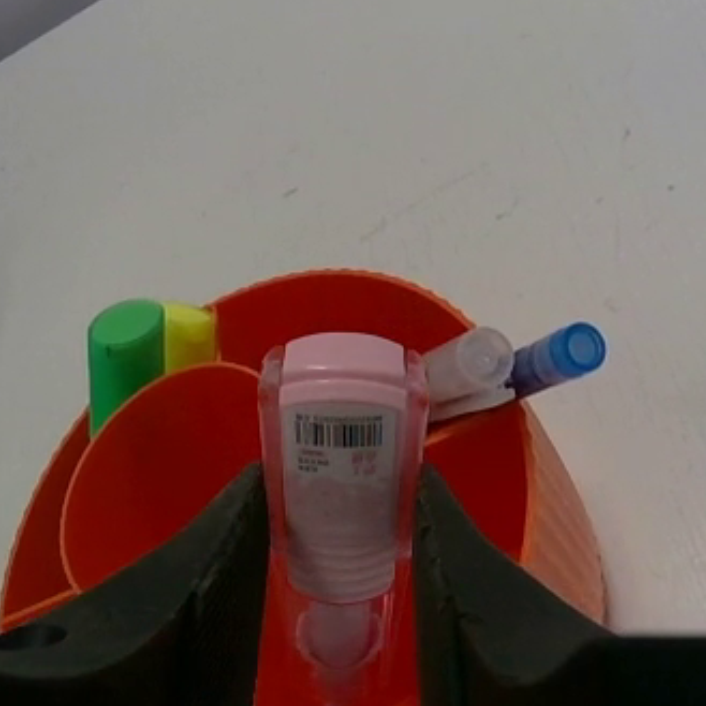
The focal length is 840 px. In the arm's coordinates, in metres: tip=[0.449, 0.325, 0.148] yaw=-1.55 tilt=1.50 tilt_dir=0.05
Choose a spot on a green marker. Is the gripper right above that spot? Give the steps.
Green marker: pixel (127, 329)
Going straight down, the gripper lands at: (342, 484)
Offset right in the image ≈ -0.063 m
Offset up in the image ≈ 0.058 m
Image right, in the arm's axes = (cos(yaw), sin(yaw)) = (cos(-1.55), sin(-1.55)) = (0.021, -1.000)
Image up, in the arm's axes = (-sin(yaw), cos(yaw)) = (1.000, 0.021)
Move = offset right × image right + offset up × image up = -0.063 × (0.021, -1.000) + 0.058 × (1.000, 0.021) = (0.057, 0.064) m
New position = tip + move = (0.449, 0.325) + (0.057, 0.064) = (0.506, 0.389) m
Distance to move = √(0.057² + 0.064²) = 0.086 m
Lined up (within 0.02 m)? 0.086 ≥ 0.02, so no
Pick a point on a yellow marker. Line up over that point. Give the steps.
Yellow marker: pixel (189, 325)
Going straight down, the gripper lands at: (342, 484)
Offset right in the image ≈ -0.058 m
Offset up in the image ≈ 0.070 m
Image right, in the arm's axes = (cos(yaw), sin(yaw)) = (cos(-1.55), sin(-1.55)) = (0.021, -1.000)
Image up, in the arm's axes = (-sin(yaw), cos(yaw)) = (1.000, 0.021)
Move = offset right × image right + offset up × image up = -0.058 × (0.021, -1.000) + 0.070 × (1.000, 0.021) = (0.069, 0.059) m
New position = tip + move = (0.449, 0.325) + (0.069, 0.059) = (0.518, 0.384) m
Distance to move = √(0.069² + 0.059²) = 0.091 m
Already lined up (within 0.02 m)? 0.091 ≥ 0.02, so no
